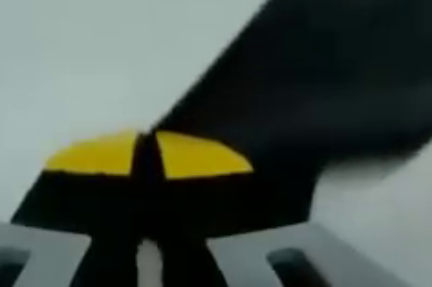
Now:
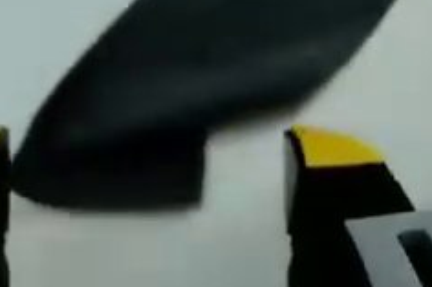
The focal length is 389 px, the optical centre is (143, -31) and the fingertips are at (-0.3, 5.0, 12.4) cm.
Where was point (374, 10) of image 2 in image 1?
out of view
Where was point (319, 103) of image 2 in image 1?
[428, 155]
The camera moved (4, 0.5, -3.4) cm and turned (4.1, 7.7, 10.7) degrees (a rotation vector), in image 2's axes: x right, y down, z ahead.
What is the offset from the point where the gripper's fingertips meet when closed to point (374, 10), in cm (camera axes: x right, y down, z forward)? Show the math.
In image 1: out of view, so can't triangulate
Estimated depth ≈ 19.5 cm
Right of the camera ≈ 13.3 cm
Down from the camera ≈ 2.3 cm
Offset = (right, down, depth) - fingertips = (13.3, 2.3, 19.5) - (-0.3, 5.0, 12.4) = (13.6, -2.7, 7.1) cm
Between the fingers? no
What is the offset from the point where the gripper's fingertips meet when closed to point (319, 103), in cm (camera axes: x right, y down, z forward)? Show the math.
In image 1: (428, 155)
Lens distortion: too large to triangulate
Estimated depth ≈ 16.5 cm
Right of the camera ≈ 8.4 cm
Down from the camera ≈ 6.4 cm
Offset = (right, down, depth) - fingertips = (8.4, 6.4, 16.5) - (-0.3, 5.0, 12.4) = (8.7, 1.4, 4.1) cm
Between the fingers? no
